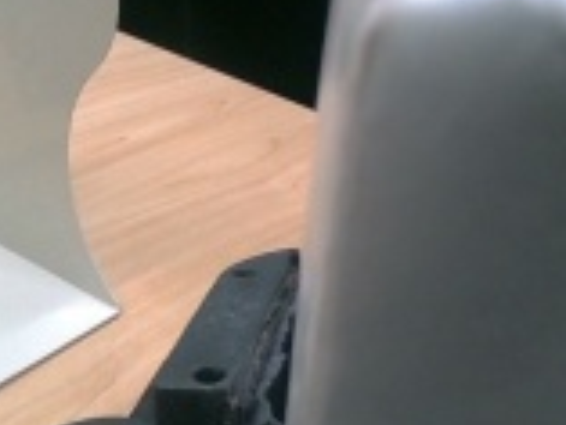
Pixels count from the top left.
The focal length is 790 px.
Input: What distance separates the surface at (185, 156) from the camera? Reply in plain English.
Output: Seen from the camera, the surface at (185, 156) lies at a depth of 48 cm.
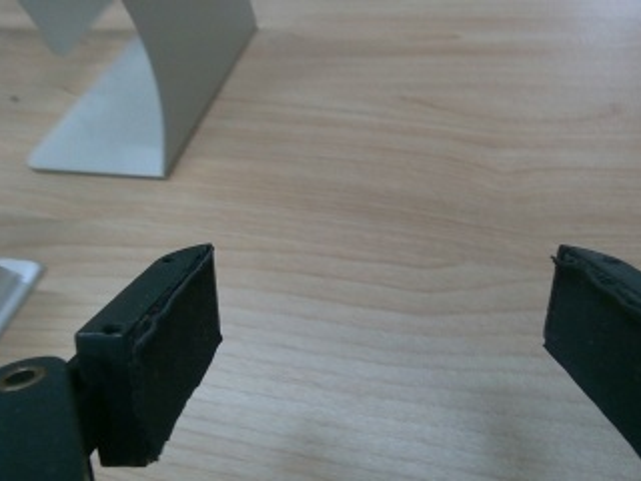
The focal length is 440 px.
Input: What distance separates the book stand @ (121, 131) from the camera? Reply in plain English.
Output: Seen from the camera, the book stand @ (121, 131) lies at a depth of 23 cm.
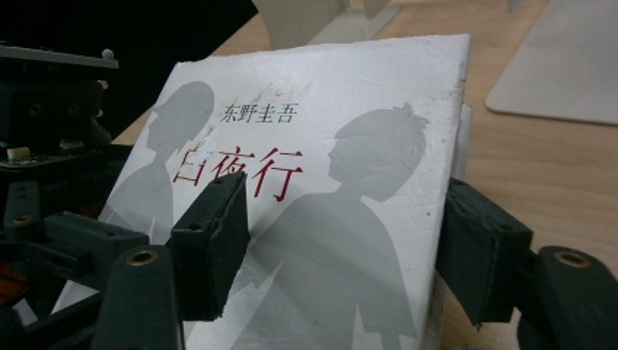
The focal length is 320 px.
Input: What distance separates the book @ (328, 181) from the camera? Reply in plain English.
Output: Seen from the camera, the book @ (328, 181) lies at a depth of 10 cm.
